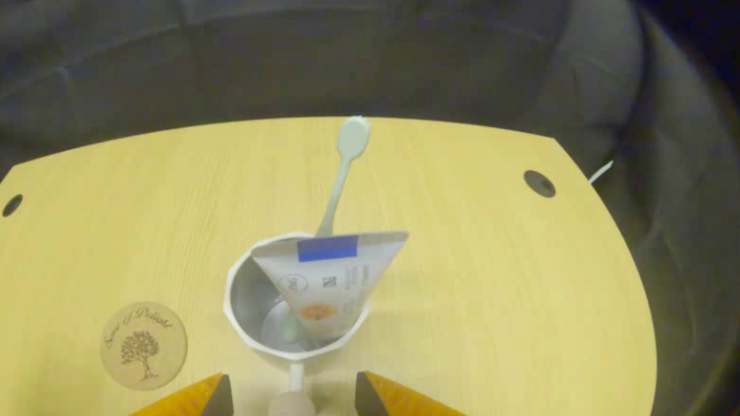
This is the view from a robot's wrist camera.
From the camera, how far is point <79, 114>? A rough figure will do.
374 millimeters.
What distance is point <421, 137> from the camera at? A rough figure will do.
428 millimeters.
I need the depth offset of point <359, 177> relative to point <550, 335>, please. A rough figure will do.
109 millimeters.
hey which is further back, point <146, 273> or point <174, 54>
Point <174, 54>.
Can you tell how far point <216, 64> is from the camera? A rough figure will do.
398 millimeters.
